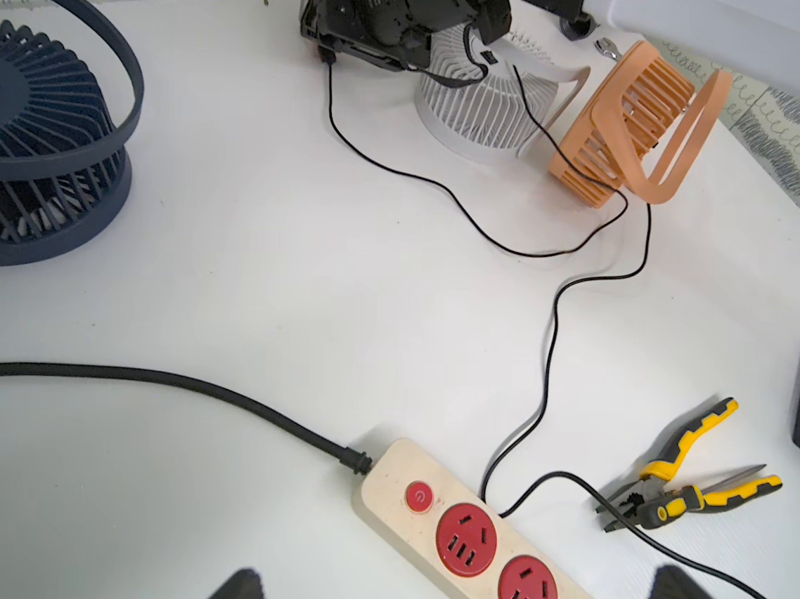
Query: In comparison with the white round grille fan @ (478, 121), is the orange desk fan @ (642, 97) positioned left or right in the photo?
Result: right
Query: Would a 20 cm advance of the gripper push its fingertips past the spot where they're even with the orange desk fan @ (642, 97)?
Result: no
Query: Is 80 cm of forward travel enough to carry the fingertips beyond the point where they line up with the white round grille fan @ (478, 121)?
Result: yes
